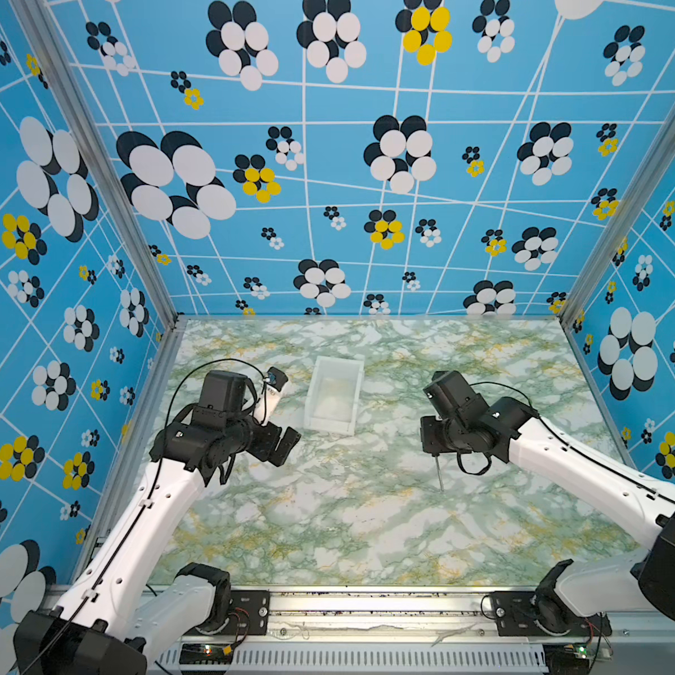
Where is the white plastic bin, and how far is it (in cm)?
(337, 381), 107.8 cm
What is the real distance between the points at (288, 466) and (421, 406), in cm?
35.6
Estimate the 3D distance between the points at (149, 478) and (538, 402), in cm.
90.6
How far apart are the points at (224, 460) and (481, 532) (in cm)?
56.7
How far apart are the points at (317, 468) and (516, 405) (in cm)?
49.4
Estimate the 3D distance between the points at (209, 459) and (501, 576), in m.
0.616
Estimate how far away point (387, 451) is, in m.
0.956
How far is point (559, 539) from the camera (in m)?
0.834
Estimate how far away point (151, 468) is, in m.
0.501
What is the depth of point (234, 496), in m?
0.896
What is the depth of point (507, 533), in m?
0.839
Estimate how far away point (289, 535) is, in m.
0.840
